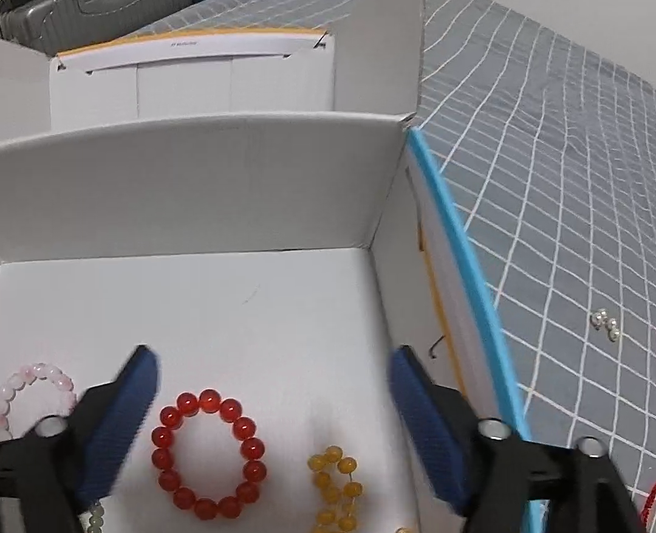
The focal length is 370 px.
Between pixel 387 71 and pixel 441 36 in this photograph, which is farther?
pixel 441 36

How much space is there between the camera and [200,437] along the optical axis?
0.196m

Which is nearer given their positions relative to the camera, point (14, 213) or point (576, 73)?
point (14, 213)

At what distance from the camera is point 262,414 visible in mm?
211

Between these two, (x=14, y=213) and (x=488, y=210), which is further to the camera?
(x=488, y=210)

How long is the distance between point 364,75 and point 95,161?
21.6cm

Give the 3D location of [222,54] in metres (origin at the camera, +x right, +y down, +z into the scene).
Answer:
(-0.110, -0.233, 0.351)

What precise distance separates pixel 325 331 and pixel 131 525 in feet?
0.586

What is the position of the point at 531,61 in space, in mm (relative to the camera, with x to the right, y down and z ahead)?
(476, -448, 662)

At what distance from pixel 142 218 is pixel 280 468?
0.181 m

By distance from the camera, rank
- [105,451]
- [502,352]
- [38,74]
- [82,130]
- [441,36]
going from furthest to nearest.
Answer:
[441,36] > [38,74] > [82,130] > [502,352] > [105,451]

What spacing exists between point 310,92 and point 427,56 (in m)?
0.347

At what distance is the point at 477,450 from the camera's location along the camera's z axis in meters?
0.071

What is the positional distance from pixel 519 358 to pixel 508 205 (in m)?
0.178

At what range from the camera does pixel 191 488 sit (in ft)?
0.583

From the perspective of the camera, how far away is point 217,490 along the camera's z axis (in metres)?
0.180

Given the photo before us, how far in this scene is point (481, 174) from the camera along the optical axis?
1.269 ft

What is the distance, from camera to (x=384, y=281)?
259 mm

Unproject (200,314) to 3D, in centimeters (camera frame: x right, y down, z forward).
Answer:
(-8.6, 3.3, 24.1)

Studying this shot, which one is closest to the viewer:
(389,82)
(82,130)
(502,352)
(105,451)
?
(105,451)

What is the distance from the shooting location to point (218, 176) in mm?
208

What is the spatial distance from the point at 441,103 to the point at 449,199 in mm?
391

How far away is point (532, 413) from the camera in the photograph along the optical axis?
0.228m
